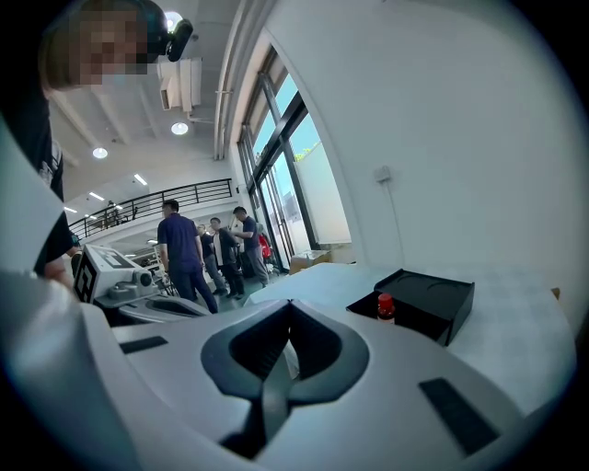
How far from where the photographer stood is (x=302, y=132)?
1781mm

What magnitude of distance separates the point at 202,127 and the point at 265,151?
152.29 inches

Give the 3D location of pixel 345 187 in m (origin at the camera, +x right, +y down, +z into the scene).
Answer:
(0.402, -0.352, 1.016)

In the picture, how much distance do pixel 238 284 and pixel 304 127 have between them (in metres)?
3.078

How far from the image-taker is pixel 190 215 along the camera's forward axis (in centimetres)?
437.2

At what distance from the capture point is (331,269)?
860 mm

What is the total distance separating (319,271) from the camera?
89.8 cm

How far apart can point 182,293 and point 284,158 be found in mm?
2640

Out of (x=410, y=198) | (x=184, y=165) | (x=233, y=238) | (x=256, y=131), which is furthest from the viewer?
(x=184, y=165)

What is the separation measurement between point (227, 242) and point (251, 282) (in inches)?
53.11

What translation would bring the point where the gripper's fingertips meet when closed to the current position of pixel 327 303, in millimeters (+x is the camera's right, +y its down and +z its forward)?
(138, 225, 397)

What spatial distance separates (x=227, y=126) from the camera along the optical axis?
366.9 cm

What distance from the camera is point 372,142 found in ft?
2.435

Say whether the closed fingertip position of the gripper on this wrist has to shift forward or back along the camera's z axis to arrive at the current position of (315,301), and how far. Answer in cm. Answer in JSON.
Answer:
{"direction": "forward", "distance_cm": 43.6}

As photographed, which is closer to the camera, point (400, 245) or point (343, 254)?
point (400, 245)

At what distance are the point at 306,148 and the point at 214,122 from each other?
376.3 cm

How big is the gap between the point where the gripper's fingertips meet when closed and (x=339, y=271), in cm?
75.8

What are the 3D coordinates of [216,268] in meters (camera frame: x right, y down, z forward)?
(-1.747, 0.813, 2.872)

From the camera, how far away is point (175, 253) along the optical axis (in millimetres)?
1442

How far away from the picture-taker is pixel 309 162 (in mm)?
1799

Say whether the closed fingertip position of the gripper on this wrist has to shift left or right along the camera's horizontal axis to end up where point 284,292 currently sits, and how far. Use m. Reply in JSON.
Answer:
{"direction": "left", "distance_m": 0.041}

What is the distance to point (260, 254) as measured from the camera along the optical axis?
242.0 centimetres

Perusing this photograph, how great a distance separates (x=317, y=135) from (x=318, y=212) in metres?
1.024

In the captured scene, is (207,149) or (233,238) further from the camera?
(207,149)

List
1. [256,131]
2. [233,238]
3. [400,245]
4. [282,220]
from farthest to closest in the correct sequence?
[256,131] → [282,220] → [233,238] → [400,245]

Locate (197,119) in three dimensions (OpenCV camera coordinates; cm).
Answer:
(-303.0, -356.9, 311.4)

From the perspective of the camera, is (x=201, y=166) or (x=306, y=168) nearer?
(x=306, y=168)
